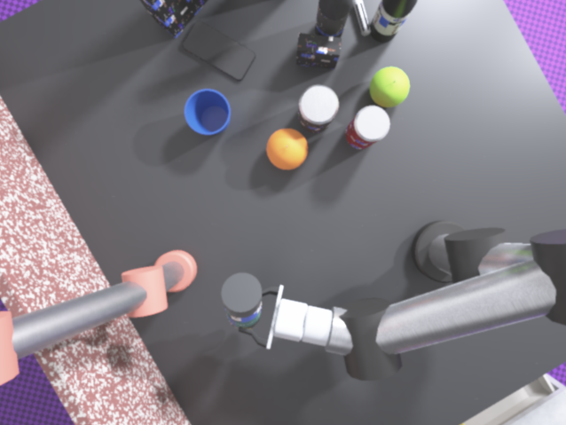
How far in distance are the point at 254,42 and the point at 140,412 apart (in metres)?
0.751

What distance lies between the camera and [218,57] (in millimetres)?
809

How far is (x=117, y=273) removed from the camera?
84.0cm

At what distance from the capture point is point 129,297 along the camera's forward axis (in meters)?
0.595

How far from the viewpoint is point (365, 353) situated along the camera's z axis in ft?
2.089

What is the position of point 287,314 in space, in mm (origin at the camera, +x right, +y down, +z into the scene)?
(9, 175, 671)

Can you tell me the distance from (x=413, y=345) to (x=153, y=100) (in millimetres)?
692

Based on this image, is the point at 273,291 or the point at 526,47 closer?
the point at 273,291

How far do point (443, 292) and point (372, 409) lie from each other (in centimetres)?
39.9

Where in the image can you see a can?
(317, 108)

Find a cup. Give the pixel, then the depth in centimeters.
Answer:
(208,112), 81.8 centimeters

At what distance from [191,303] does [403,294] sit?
1.495 feet

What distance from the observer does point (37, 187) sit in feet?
2.574

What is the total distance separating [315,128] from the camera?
75.6 cm

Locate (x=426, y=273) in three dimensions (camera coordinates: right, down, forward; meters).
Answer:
(0.299, 0.127, 0.793)

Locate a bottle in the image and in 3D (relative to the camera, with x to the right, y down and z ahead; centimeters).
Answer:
[335,1], at (9.1, -36.4, 64.6)

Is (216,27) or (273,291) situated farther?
(216,27)

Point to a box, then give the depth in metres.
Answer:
(318, 51), 0.730 metres

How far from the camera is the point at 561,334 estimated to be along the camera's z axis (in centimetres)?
82.7

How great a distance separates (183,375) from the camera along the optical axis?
847 mm
